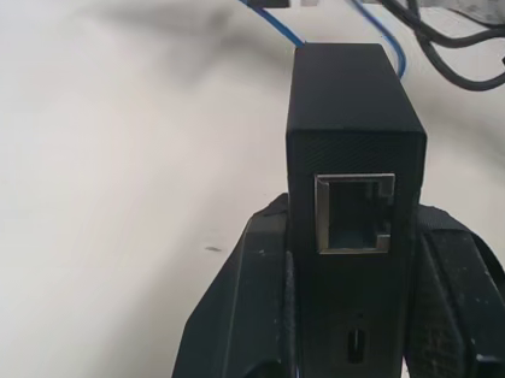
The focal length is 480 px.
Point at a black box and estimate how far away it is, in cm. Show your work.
Location: (353, 208)
Opposite edges: (289, 221), (415, 221)
Size in pixels = 415 - 289 = 126 px
Physical size ~ 1.9 cm
Depth = focal length * physical size / size in pixels = 480 * 1.9 / 126 = 7.2 cm
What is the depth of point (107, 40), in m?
0.294
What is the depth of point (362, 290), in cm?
7.7
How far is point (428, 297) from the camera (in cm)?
7.1
